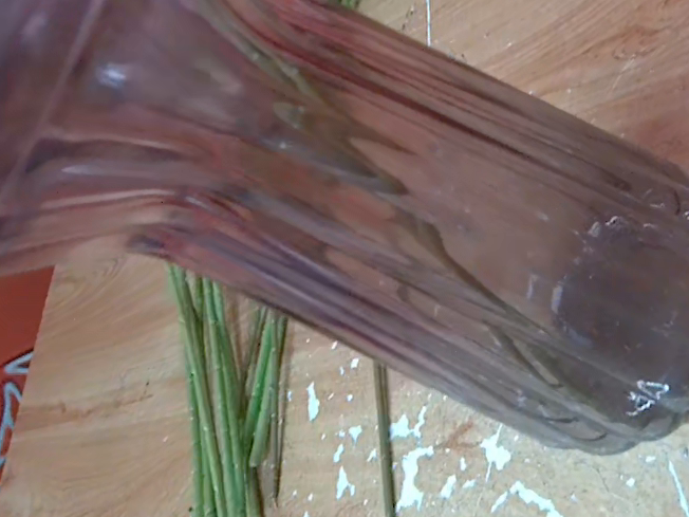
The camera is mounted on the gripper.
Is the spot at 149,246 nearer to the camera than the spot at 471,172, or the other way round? The spot at 149,246.
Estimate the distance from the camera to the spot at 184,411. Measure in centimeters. 53.2 cm.
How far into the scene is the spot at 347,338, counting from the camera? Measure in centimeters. 18.2 cm.
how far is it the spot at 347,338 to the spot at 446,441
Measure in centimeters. 15.8 cm.
